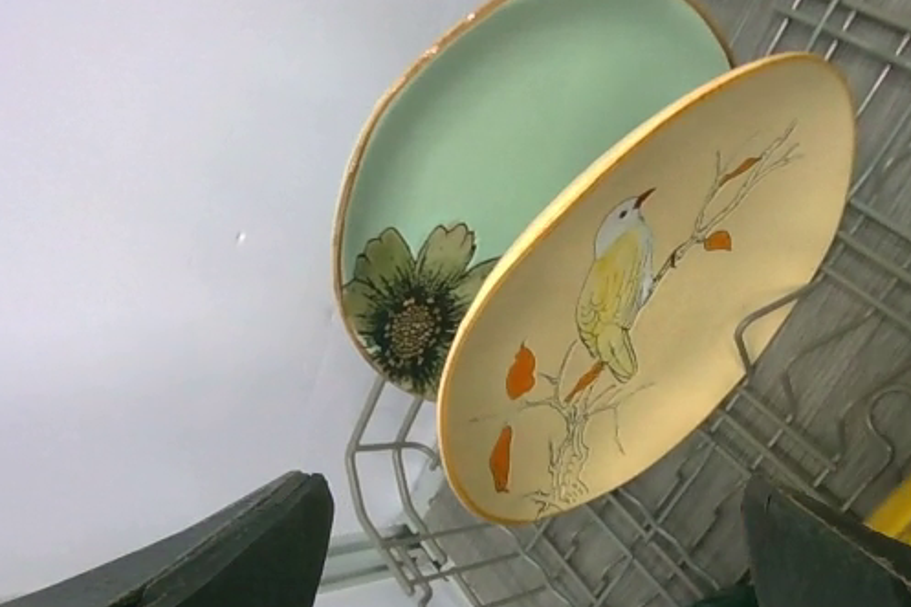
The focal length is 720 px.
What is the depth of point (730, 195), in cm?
26.8
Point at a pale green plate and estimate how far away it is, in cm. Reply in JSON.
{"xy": [572, 59], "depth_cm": 26.3}
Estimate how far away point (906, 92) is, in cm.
30.5
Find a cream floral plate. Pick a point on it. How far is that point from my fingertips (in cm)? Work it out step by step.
Where the fingertips would meet: at (535, 492), depth ≈ 14.9 cm
Cream floral plate: at (592, 354), depth ≈ 28.3 cm
Forward = object depth − fingertip depth = 28.3 − 14.9 = 13.4 cm
Right of the fingertips ≈ 2.0 cm
Down from the fingertips ≈ -3.7 cm
Straight-line distance = √(forward² + right² + down²) = √(13.4² + 2.0² + (-3.7)²) = 14.0 cm
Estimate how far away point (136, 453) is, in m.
0.39
